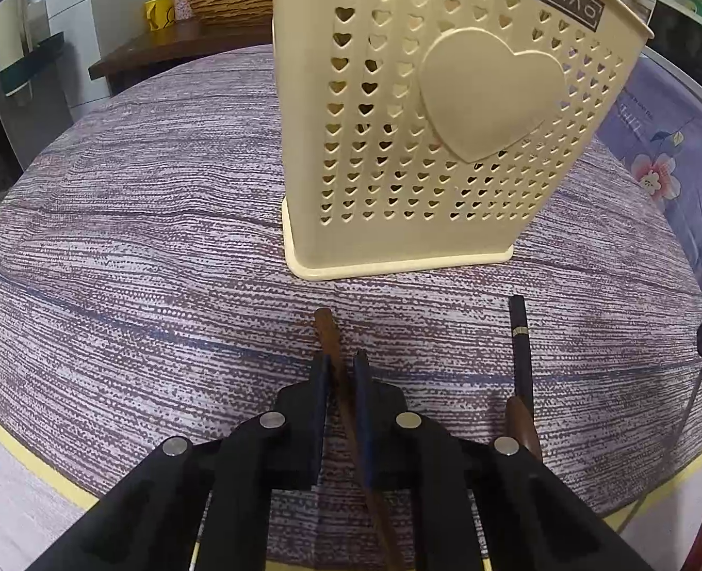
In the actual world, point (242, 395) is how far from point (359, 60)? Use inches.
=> 5 in or so.
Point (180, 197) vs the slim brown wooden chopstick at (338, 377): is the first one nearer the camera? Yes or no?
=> No.
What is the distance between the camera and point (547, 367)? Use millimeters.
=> Depth: 139 mm.
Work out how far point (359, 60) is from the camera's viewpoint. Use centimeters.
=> Depth: 7 cm.
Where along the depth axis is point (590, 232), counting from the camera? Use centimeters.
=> 21 cm from the camera.
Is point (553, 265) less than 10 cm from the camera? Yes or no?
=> No.
